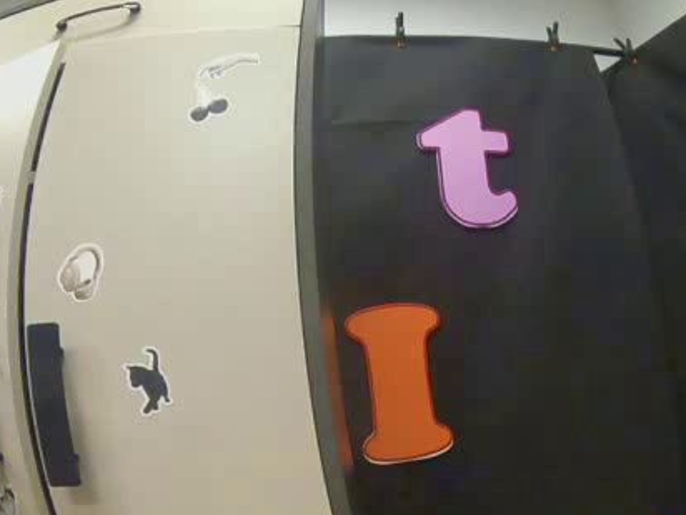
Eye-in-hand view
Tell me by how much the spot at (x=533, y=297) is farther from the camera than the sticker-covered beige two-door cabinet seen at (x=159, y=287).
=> Roughly 55.1 cm.
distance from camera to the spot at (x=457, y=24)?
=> Roughly 180.5 cm.
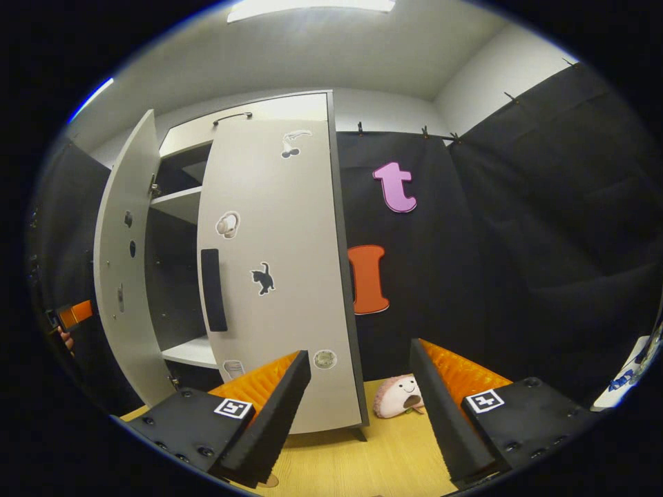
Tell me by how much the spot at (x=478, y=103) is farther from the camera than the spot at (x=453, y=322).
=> Roughly 24.1 cm.
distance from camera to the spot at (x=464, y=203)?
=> Roughly 101.8 cm.
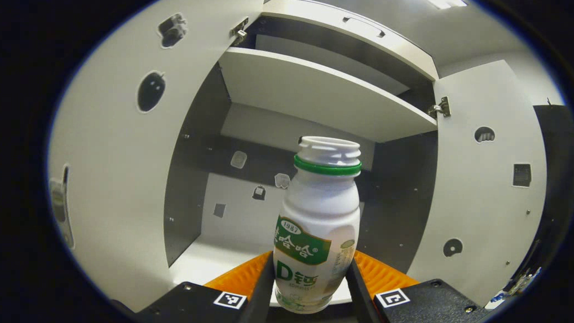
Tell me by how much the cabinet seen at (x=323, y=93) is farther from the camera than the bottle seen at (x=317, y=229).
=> Roughly 25.6 cm.
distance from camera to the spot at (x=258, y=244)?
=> Roughly 47.4 cm.
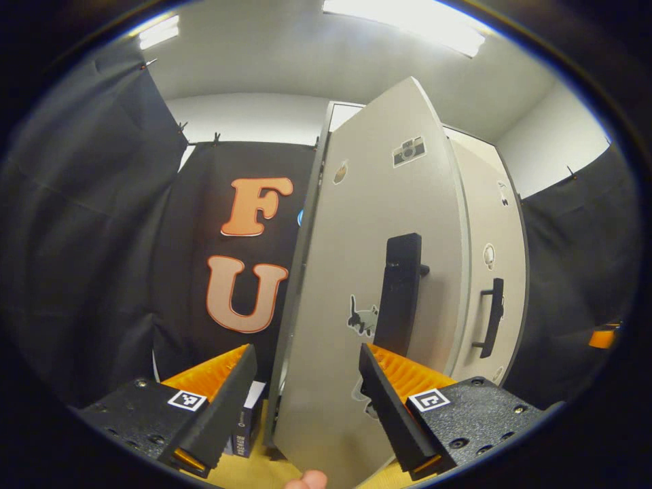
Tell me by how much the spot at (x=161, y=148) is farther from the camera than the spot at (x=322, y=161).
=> Roughly 23.1 cm.
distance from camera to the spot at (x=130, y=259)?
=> Roughly 51.5 cm.
